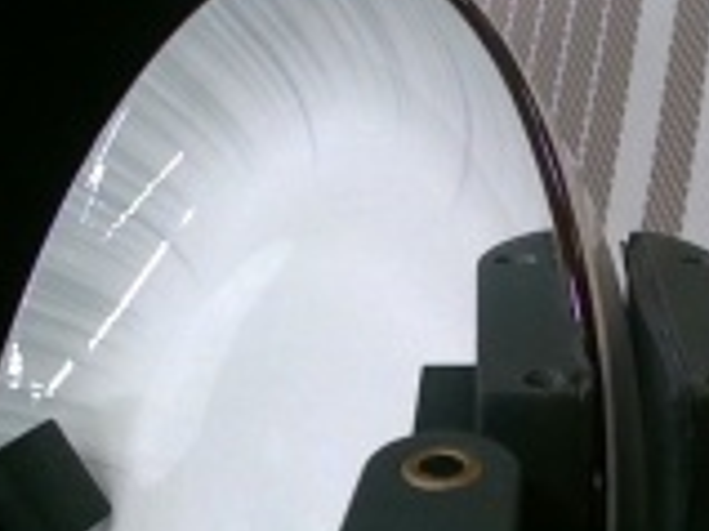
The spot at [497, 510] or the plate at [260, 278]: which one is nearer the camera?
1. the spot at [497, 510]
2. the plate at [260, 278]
1
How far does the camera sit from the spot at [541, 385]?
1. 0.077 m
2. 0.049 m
1
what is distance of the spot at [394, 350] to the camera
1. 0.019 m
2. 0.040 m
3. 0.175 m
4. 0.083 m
3
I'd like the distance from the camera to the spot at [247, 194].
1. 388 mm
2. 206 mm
2
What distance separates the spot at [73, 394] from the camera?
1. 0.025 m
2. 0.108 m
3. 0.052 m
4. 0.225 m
4
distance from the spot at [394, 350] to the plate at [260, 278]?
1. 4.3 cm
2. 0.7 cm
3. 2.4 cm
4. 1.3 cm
1
